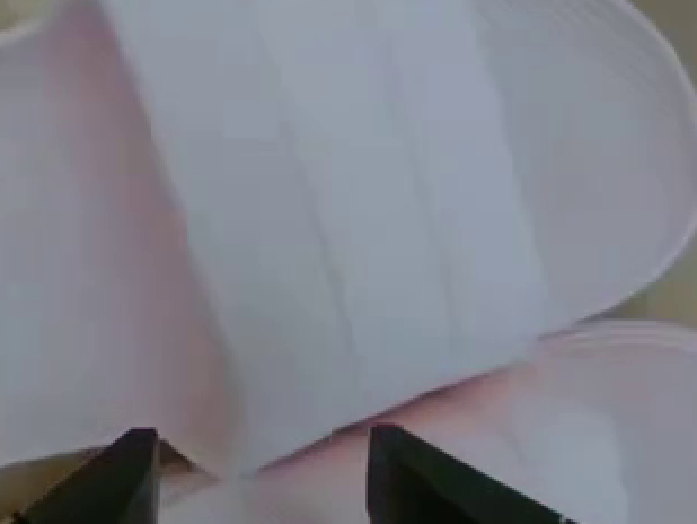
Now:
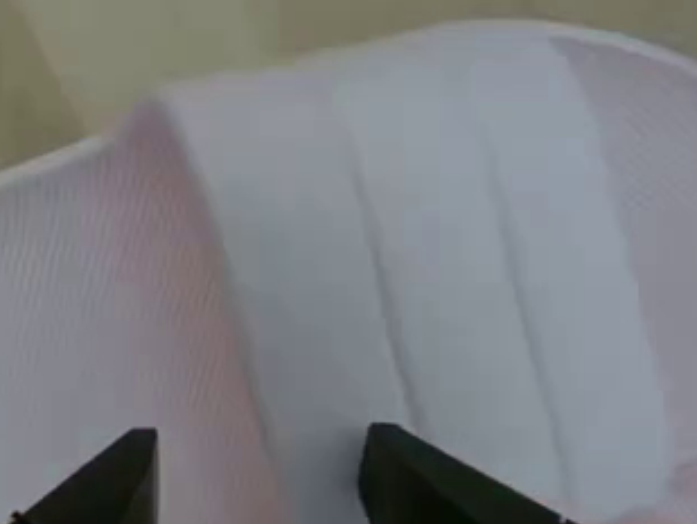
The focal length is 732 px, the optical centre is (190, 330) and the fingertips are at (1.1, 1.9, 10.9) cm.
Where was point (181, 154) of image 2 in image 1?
[112, 34]
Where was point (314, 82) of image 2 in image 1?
out of view
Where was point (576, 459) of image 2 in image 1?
[465, 330]
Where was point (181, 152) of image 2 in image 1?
[112, 32]
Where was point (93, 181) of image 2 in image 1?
[31, 62]
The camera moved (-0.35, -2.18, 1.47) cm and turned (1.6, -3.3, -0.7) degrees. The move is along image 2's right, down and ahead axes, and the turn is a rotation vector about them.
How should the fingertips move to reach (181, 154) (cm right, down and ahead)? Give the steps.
Match in image 1: (112, 34)
Lens distortion: small
With the camera's turn undone = (112, 34) rotated by (-1.6, 3.3, 0.7) degrees = (158, 58)
Disparity in y = 58 − 154 = -96 px
Pixels from centre = 58 − 330 = -272 px
Depth = (focal length × move down − pixels from centre × move ahead) ÷ disparity = (732 × (-2.18) − (-272) × 1.47) ÷ (-96) = (-1595.76 − (-399.84)) ÷ (-96) = -1195.92 ÷ (-96) = 12.5 cm
Right of the camera = (x − centre x) × depth ÷ focal length = (181 − 190) × 12.5 ÷ 732 = -0.2 cm
Down from the camera = (y − centre y) × depth ÷ focal length = (154 − 330) × 12.5 ÷ 732 = -3.0 cm
Offset = (right, down, depth) − fingertips = (-0.2, -3.0, 12.5) − (1.1, 1.9, 10.9) = (-1.3, -4.9, 1.6) cm
Would the fingertips close on that exact spot? no
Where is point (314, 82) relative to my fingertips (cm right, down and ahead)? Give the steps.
Match in image 1: out of view, so can't triangulate
Estimated depth ≈ 11.9 cm
Right of the camera = (x − centre x) × depth ÷ focal length = (314 − 190) × 11.9 ÷ 732 = 2.0 cm
Down from the camera = (y − centre y) × depth ÷ focal length = (82 − 330) × 11.9 ÷ 732 = -4.0 cm
Offset = (right, down, depth) − fingertips = (2.0, -4.0, 11.9) − (1.1, 1.9, 10.9) = (0.9, -5.9, 1.0) cm
Would the fingertips close on that exact spot? no
